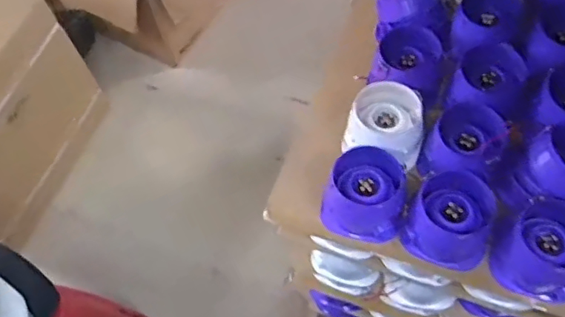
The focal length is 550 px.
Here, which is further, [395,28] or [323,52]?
[323,52]

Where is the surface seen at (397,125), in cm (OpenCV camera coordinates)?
(20.1, -5.8, 97.5)

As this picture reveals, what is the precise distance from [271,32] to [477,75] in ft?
3.039

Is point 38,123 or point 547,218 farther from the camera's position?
point 38,123

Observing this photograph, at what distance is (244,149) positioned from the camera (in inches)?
68.30

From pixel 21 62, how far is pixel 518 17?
109.5cm

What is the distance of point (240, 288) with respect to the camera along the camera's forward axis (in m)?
1.526

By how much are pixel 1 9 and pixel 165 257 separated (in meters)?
0.765

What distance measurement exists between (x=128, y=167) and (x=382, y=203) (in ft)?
3.404

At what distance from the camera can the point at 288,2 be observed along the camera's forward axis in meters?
1.776

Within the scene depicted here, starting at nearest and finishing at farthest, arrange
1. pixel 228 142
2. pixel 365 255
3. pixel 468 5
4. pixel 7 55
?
pixel 365 255
pixel 468 5
pixel 7 55
pixel 228 142

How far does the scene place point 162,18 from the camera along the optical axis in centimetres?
165.7

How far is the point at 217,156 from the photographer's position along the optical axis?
174.2cm

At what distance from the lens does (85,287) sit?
4.932 ft

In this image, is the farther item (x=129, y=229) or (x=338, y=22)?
(x=338, y=22)

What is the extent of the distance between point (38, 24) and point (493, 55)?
3.382 ft

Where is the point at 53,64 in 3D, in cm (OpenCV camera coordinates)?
(-57.9, -23.7, 140.0)

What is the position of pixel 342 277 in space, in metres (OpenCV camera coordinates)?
(0.113, 0.226, 1.053)

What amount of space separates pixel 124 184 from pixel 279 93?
565mm

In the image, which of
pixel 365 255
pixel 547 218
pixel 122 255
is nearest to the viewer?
pixel 547 218

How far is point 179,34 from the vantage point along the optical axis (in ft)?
5.609

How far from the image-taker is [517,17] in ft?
3.349

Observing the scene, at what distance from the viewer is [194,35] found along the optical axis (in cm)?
177.7
